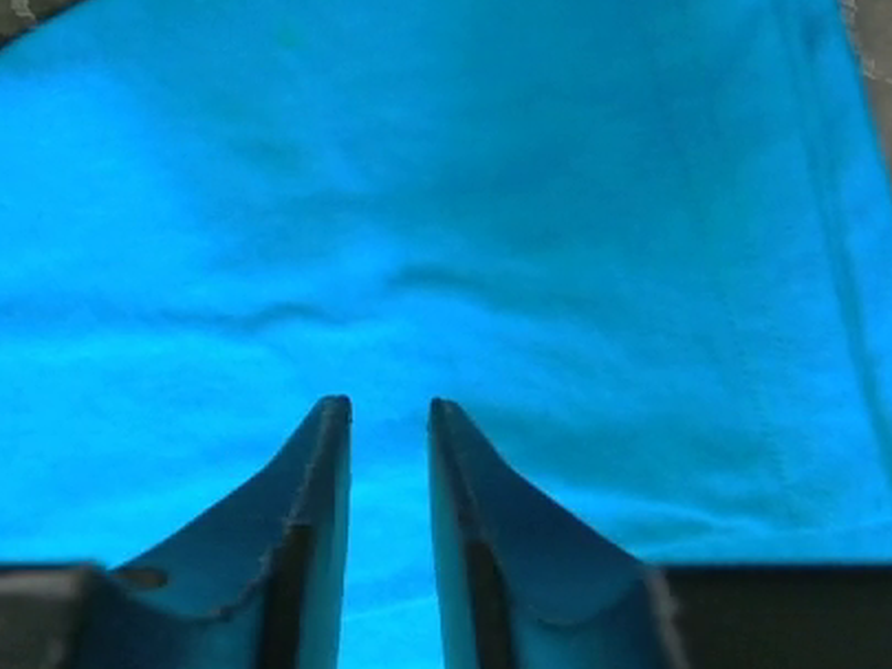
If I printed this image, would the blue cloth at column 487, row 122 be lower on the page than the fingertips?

no

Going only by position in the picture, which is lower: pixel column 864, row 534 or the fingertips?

pixel column 864, row 534

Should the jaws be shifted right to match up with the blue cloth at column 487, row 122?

yes

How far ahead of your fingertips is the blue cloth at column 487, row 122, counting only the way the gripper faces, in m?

0.039 metres

